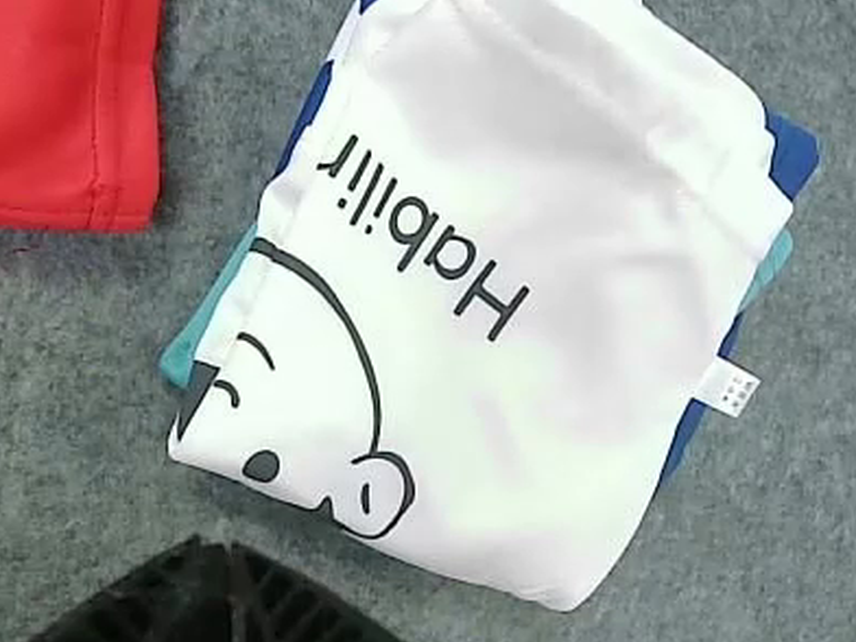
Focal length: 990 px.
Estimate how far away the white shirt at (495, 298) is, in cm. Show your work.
True span: about 15.9 cm
Opposite edges: (369, 542), (647, 7)
Span in pixels = sqrt((647 - 369)^2 + (542 - 7)^2) = 603 px
Distance from the camera = focal length * true span / span in pixels = 990 * 15.9 / 603 = 26.1 cm
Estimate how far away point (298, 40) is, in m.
0.296
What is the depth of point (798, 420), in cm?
41.1
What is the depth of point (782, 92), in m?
0.381
